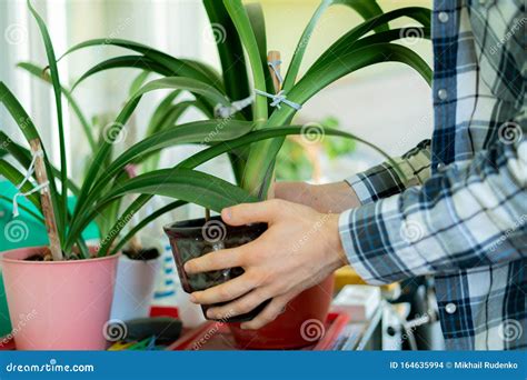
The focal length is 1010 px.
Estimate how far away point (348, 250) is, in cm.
121.1
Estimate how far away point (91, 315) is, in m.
1.372
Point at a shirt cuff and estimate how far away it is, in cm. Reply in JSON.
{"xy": [351, 250], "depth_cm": 121.0}
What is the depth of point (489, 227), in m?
1.149
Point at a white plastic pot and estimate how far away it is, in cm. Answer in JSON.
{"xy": [133, 288], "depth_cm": 160.8}
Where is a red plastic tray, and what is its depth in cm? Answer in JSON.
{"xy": [227, 341], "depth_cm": 155.3}
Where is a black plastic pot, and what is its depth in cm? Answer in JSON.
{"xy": [206, 243], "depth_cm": 125.5}
